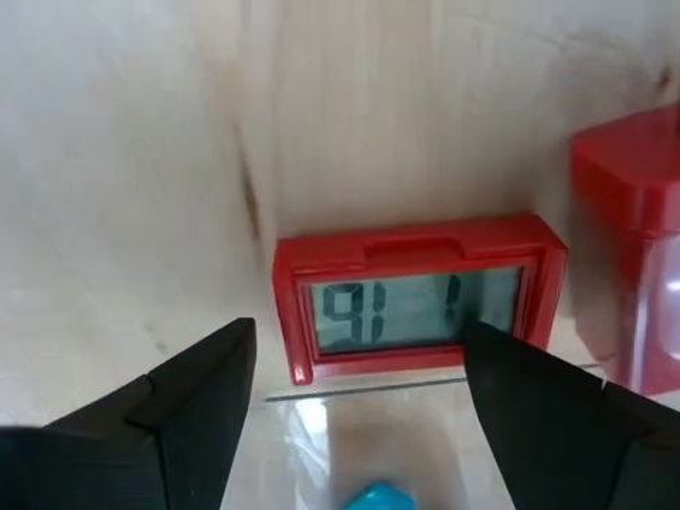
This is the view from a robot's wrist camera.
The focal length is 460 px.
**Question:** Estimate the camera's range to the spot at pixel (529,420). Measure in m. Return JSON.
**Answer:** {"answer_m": 0.080}

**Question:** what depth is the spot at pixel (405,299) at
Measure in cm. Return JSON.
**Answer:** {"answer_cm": 10.3}

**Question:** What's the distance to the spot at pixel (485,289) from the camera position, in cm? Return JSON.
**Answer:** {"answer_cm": 10.3}

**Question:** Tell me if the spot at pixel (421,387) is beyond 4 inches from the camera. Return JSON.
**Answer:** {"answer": true}

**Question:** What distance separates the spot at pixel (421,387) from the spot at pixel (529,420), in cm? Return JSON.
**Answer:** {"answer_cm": 5.9}

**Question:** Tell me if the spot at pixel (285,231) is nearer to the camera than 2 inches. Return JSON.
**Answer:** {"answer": false}

